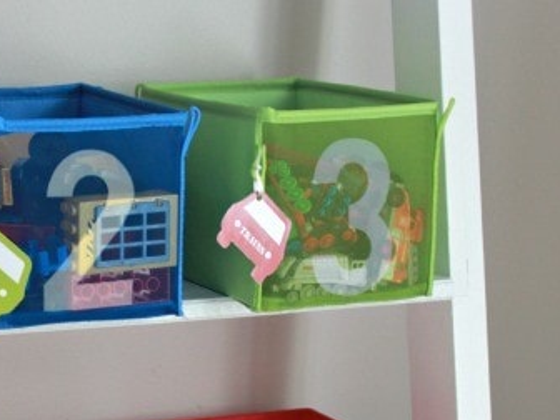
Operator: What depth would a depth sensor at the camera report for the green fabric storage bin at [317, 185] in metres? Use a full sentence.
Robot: The distance from the camera to the green fabric storage bin at [317, 185] is 1.74 m.
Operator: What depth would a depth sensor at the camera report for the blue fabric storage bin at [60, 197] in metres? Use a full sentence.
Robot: The distance from the camera to the blue fabric storage bin at [60, 197] is 1.69 m.
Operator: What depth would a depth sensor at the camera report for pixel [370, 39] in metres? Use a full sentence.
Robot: The distance from the camera to pixel [370, 39] is 2.03 m.
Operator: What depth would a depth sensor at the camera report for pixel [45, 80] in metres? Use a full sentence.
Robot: The distance from the camera to pixel [45, 80] is 1.96 m.
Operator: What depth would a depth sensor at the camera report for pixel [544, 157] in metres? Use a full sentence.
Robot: The distance from the camera to pixel [544, 157] is 2.12 m.
